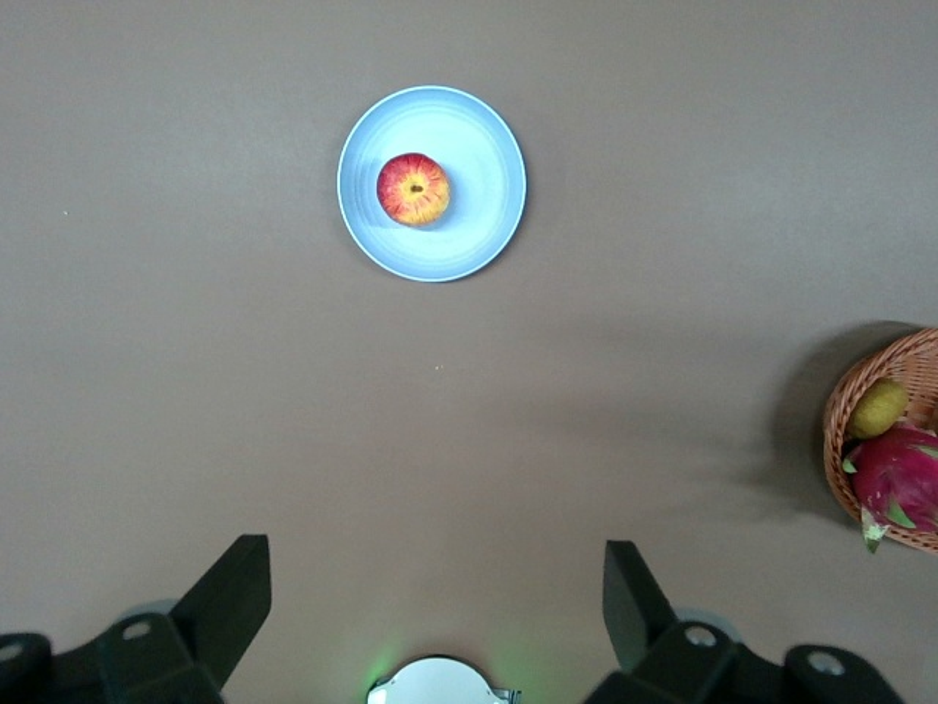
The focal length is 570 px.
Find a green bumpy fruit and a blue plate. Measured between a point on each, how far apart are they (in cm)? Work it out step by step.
Green bumpy fruit: pixel (884, 402), depth ~ 59.0 cm
Blue plate: pixel (441, 123), depth ~ 59.6 cm
Offset in the image plane ~ 54.9 cm
Depth offset = 59.6 - 59.0 = 0.6 cm
Distance = sqrt(offset in the image plane**2 + depth offset**2) = sqrt(54.9**2 + 0.6**2) = 54.9 cm
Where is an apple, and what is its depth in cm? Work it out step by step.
Pixel: (412, 179)
Edges: (413, 153), (413, 226)
Size in the image = 226 - 153 = 73 px
Physical size ~ 7.1 cm
Depth = focal length * physical size / size in the image = 570 * 7.1 / 73 = 55.4 cm
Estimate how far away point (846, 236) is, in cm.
62.1
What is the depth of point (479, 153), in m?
0.601
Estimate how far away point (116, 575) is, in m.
0.730
